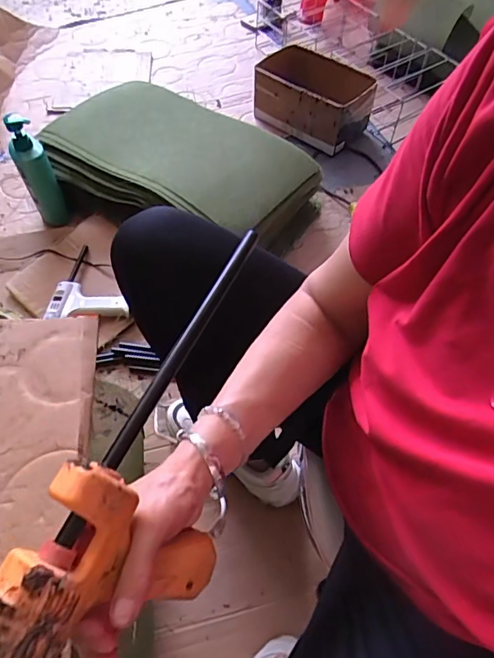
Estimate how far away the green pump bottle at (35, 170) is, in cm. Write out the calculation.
Edge pixels: (7, 113), (64, 226)
Physical size ≈ 27.0 cm
Size in pixels = √((64 − 7)² + (226 − 113)²) = 127 px
Focal length ≈ 480 px
Depth = focal length × physical size / size in pixels = 480 × 27.0 / 127 = 102.0 cm
